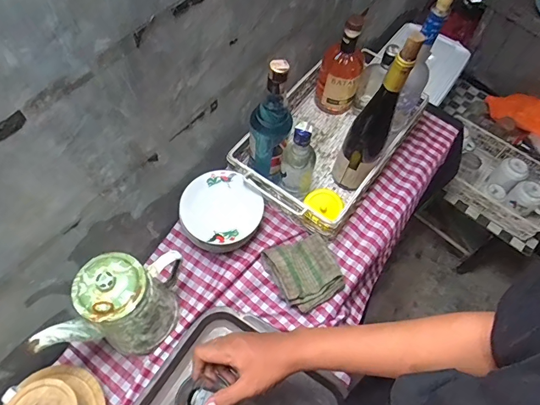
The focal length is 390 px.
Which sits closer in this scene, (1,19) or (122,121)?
(1,19)

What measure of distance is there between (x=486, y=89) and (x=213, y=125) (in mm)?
1231

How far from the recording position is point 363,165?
2.421 ft

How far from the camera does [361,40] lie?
4.349 ft

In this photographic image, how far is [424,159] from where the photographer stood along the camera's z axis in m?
0.865

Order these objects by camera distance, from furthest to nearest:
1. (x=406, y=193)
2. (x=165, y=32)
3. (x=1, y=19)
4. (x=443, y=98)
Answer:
(x=443, y=98) → (x=406, y=193) → (x=165, y=32) → (x=1, y=19)

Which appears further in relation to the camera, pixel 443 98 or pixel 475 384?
pixel 443 98

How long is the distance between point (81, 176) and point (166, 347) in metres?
0.324

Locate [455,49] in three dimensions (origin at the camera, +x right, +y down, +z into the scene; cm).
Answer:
(60.3, -50.0, 124.8)

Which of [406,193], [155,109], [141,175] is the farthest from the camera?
[406,193]

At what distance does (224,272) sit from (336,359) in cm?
31.0

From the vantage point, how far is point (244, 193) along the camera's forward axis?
733 mm

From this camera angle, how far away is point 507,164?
3.887ft

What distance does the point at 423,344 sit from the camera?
1.422ft

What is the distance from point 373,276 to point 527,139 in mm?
887

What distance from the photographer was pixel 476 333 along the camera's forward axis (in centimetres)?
41.3

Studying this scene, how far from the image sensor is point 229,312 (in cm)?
70.7

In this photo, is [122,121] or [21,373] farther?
[21,373]

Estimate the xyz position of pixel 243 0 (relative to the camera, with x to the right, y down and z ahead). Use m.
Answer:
(-0.039, -0.301, 0.572)

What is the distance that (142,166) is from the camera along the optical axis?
0.603 metres

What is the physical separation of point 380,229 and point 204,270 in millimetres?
353

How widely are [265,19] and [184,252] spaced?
1.460 ft

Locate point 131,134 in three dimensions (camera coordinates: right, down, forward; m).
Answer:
(-0.192, -0.093, 0.537)
